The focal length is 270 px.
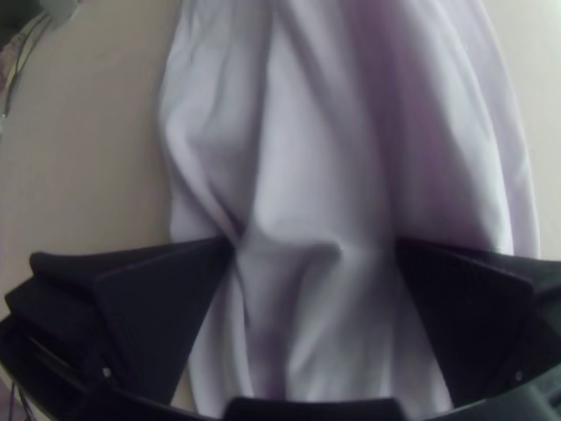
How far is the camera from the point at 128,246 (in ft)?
0.37

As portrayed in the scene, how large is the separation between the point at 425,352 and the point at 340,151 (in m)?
0.09

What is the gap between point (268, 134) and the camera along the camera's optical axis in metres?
0.10

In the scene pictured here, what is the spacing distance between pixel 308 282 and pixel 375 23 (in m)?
0.11

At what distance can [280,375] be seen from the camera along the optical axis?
0.319ft

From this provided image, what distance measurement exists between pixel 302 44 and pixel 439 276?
0.10 metres

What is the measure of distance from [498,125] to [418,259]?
0.07m

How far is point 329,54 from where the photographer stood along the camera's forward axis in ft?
0.30

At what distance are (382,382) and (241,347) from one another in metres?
0.06

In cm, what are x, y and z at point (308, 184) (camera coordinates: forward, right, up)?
(9.5, 1.0, 0.9)

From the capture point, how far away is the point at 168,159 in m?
0.10

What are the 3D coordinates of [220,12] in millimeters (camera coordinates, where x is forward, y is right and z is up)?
(102, -33, 94)

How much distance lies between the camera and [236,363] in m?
0.10

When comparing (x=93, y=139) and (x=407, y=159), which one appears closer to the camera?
(x=407, y=159)

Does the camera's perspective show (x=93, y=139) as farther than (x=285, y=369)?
Yes

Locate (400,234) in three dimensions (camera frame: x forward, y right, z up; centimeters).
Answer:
(9.3, 4.4, -1.0)

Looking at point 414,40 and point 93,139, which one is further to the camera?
point 93,139

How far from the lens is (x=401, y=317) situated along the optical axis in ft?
0.30

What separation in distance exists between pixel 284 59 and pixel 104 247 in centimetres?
12.5

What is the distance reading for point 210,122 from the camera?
100 mm

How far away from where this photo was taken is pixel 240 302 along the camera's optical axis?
10.0 cm
